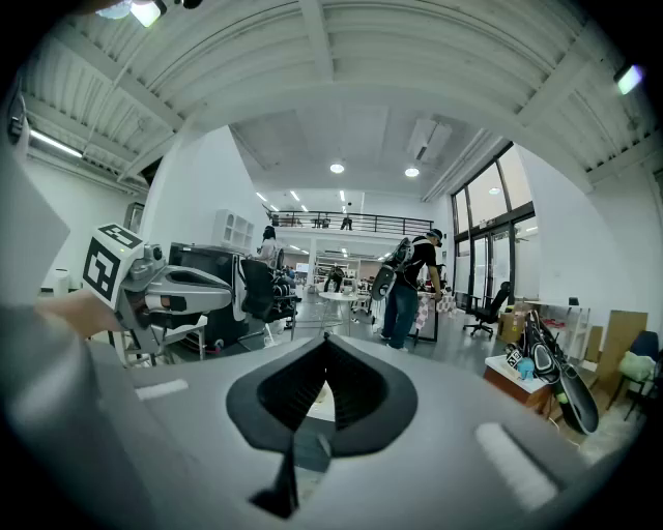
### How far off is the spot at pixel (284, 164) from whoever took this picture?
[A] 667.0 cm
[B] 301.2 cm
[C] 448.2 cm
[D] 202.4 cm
A

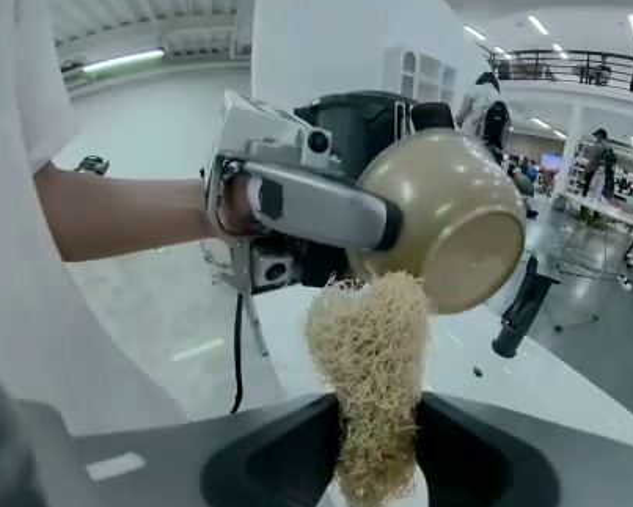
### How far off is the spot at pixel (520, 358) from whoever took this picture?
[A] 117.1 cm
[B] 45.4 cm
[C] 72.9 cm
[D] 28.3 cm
D

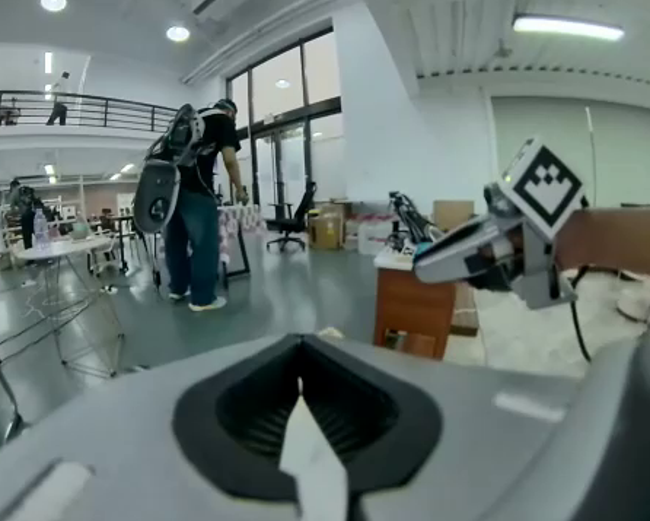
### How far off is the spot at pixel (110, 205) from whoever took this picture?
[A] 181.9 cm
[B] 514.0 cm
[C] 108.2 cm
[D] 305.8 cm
B

